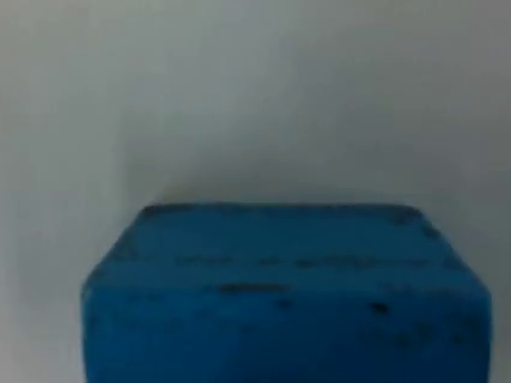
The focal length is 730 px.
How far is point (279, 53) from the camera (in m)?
0.13
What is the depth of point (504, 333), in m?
0.14
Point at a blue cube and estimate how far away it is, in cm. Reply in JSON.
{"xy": [286, 359], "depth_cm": 8.9}
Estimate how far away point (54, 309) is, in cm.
14.5
